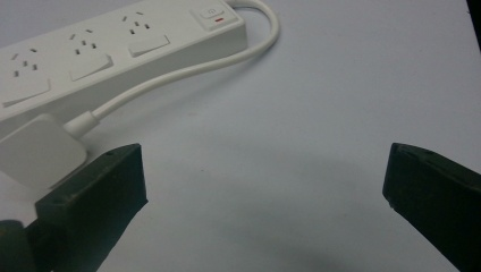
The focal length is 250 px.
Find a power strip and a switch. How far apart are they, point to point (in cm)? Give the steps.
Power strip: at (69, 68), depth ≈ 17.8 cm
Switch: at (99, 64), depth ≈ 17.5 cm
Difference across the image ≈ 2.3 cm
Depth difference = 17.8 - 17.5 = 0.3 cm
Straight-line distance = sqrt(difference across the image^2 + depth difference^2) = sqrt(2.3^2 + 0.3^2) = 2.3 cm
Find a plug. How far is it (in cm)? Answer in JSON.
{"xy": [42, 154], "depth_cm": 13.9}
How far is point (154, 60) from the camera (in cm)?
17.9
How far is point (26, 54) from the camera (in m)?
0.191
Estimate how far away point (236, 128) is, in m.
0.168
